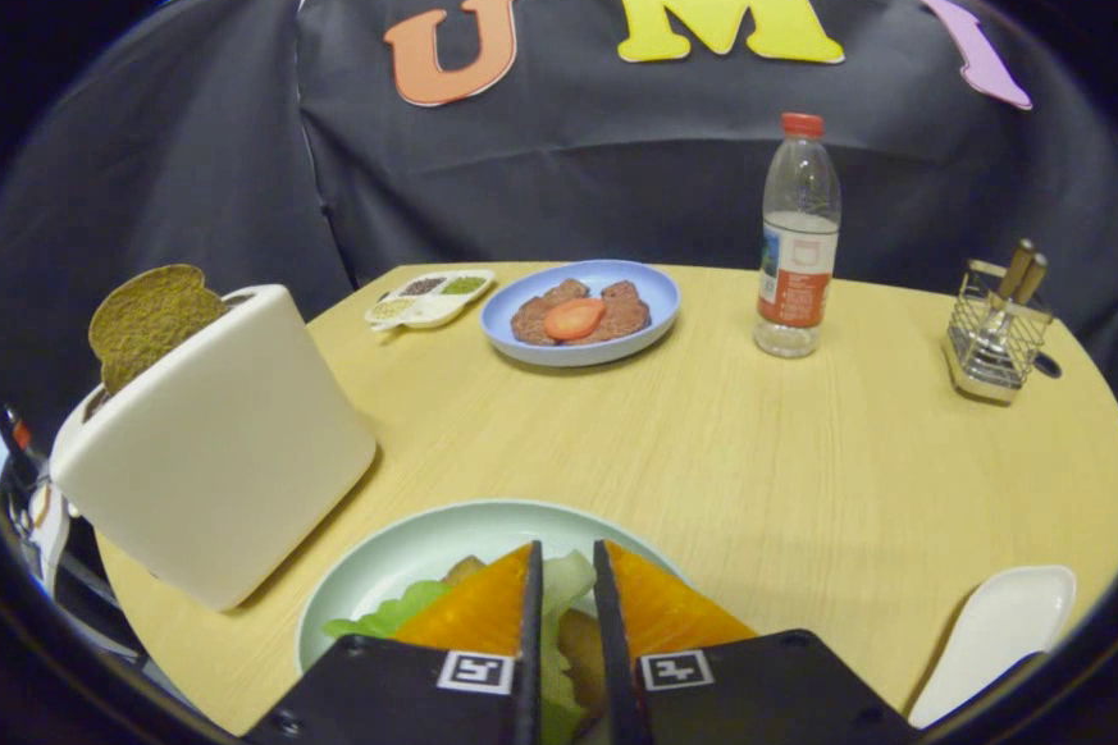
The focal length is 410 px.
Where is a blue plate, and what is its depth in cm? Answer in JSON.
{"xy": [596, 274], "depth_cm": 51.0}
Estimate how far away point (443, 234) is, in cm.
78.3
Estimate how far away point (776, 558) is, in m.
0.178
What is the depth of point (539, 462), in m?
0.277
